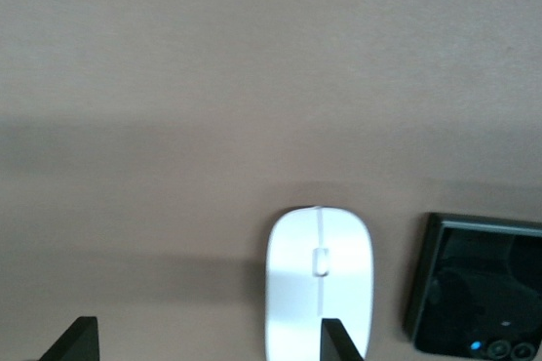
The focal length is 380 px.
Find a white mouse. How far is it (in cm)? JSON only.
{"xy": [320, 254], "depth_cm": 20.0}
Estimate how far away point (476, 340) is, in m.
0.21
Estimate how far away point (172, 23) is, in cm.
19.3
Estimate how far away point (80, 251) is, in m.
0.23
